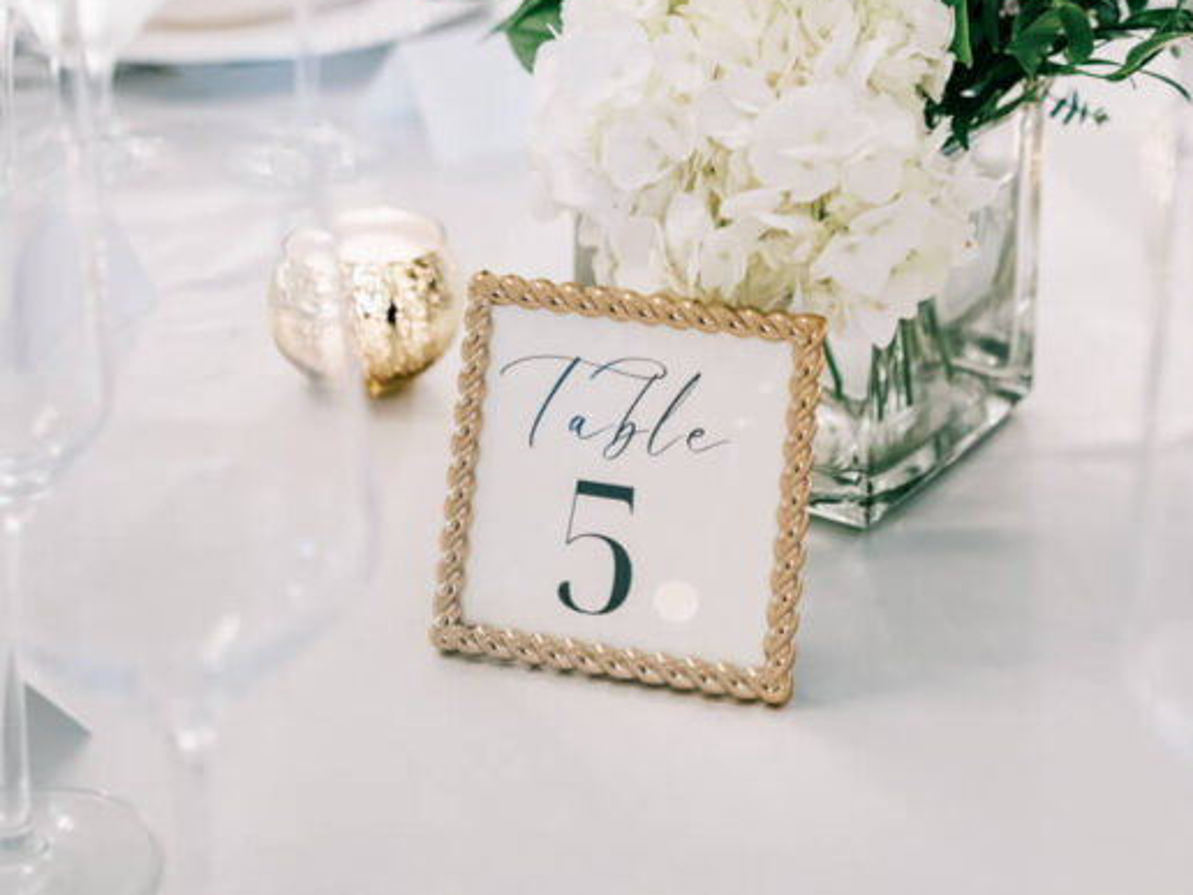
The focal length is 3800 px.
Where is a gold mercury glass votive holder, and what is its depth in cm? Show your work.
Position in the image: (366, 294)
Opposite edges: (269, 304), (456, 285)
Size in the image = √((456 - 269)² + (304 - 285)²) = 188 px
Actual size ≈ 6.8 cm
Distance = focal length · actual size / size in the image = 3800 · 6.8 / 188 = 137.4 cm
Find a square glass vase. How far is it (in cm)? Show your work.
Position in the image: (930, 350)
Opposite edges: (821, 514), (1041, 107)
Size in the image = √((1041 - 821)² + (514 - 107)²) = 463 px
Actual size ≈ 16.1 cm
Distance = focal length · actual size / size in the image = 3800 · 16.1 / 463 = 132.1 cm
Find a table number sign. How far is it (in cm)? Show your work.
Position in the image: (627, 489)
Opposite edges: (590, 290), (671, 688)
Size in the image = √((671 - 590)² + (688 - 290)²) = 406 px
Actual size ≈ 12.9 cm
Distance = focal length · actual size / size in the image = 3800 · 12.9 / 406 = 120.7 cm
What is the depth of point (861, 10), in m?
1.205
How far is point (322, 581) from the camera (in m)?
0.989
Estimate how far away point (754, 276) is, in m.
1.219
